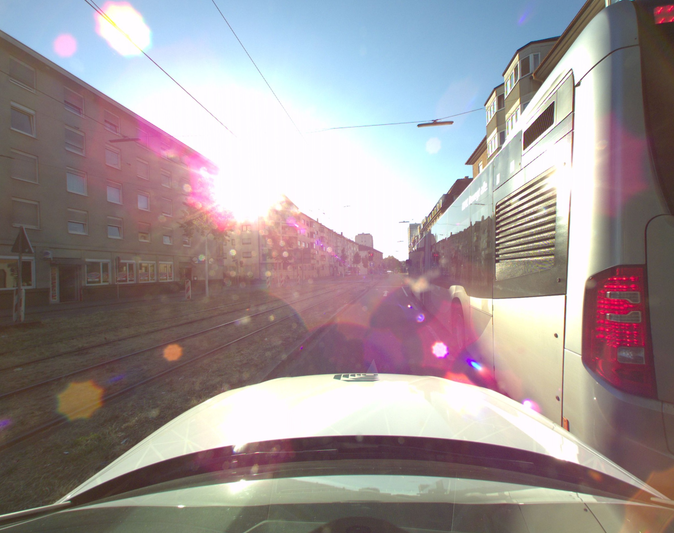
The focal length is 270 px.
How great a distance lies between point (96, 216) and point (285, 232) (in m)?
38.1

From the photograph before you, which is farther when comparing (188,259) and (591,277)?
(188,259)

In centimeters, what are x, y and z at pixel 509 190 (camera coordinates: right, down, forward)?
(161, -69, 245)

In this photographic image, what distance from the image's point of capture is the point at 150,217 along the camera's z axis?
25.2m

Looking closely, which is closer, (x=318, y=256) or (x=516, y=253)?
(x=516, y=253)

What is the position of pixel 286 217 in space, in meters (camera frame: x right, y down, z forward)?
(-10.42, -10.10, 58.33)

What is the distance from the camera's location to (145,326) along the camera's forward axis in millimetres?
8560

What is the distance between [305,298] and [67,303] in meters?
16.3

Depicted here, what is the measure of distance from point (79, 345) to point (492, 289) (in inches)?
332

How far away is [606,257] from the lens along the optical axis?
4.66 feet

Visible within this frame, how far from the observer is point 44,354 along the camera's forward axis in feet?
18.7

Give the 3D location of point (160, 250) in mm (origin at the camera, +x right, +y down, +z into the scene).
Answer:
(-16141, -1424, 26159)

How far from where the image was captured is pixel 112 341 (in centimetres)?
662

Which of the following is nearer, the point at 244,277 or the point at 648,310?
the point at 648,310

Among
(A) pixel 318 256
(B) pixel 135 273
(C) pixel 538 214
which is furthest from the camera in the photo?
(A) pixel 318 256

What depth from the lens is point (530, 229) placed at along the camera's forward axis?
2.11m

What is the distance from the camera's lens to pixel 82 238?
19.8m

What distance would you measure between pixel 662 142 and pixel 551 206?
58cm

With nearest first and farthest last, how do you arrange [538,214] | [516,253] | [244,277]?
1. [538,214]
2. [516,253]
3. [244,277]

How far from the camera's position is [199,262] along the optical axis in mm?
31212

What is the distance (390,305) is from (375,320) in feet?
11.8

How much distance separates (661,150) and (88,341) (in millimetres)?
9673

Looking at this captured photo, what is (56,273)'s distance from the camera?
18.5m
